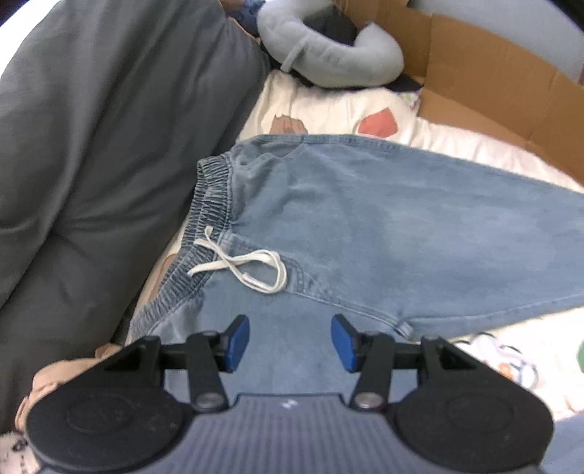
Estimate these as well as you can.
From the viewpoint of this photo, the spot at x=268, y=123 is 42 cm away.
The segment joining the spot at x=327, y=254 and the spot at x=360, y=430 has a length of 28 cm.
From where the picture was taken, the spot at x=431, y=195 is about 33 cm away.
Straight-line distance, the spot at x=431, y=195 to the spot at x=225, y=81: 36 cm.
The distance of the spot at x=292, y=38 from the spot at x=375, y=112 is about 17 cm.
